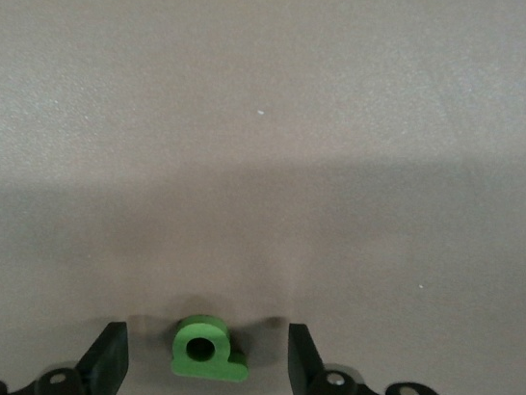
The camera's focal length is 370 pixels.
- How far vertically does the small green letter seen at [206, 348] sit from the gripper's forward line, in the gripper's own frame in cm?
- Up: 0.5 centimetres.
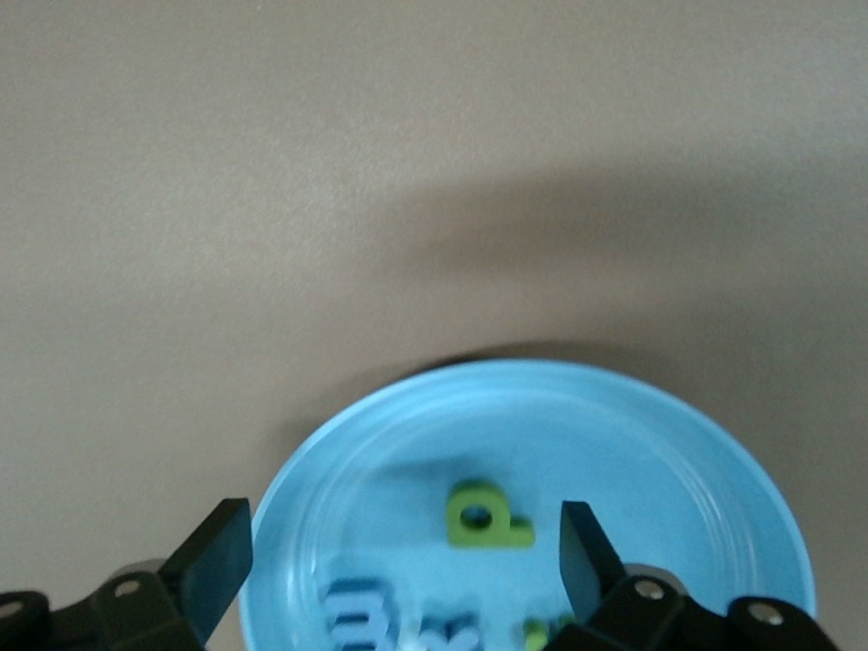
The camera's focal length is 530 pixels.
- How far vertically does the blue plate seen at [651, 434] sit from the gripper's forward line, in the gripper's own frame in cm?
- Up: 2.5 centimetres.
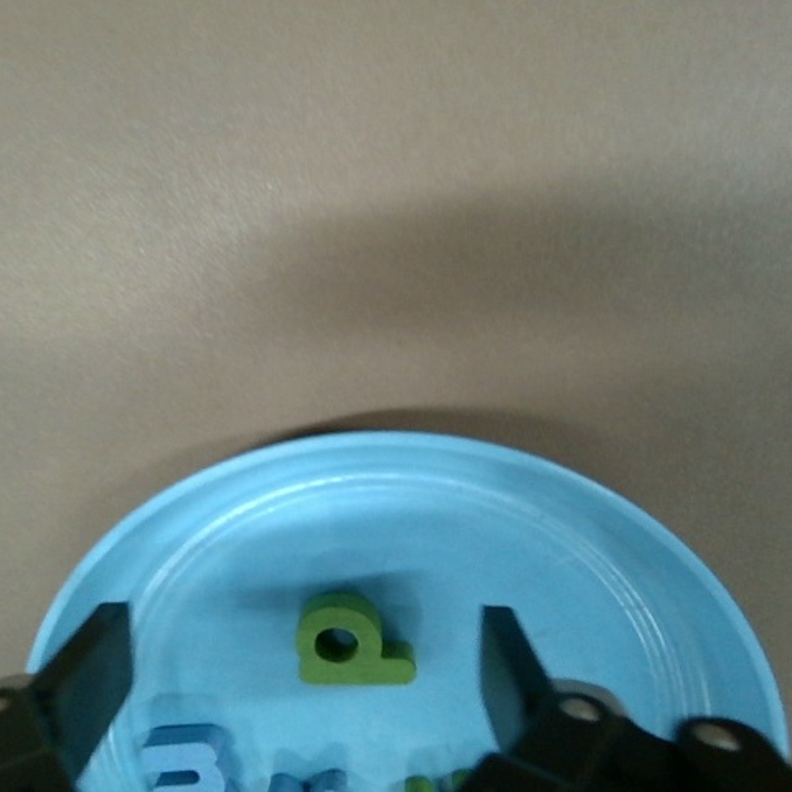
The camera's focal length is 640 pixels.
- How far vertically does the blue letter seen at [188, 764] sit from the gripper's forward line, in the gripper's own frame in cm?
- Down: 4.7 centimetres.
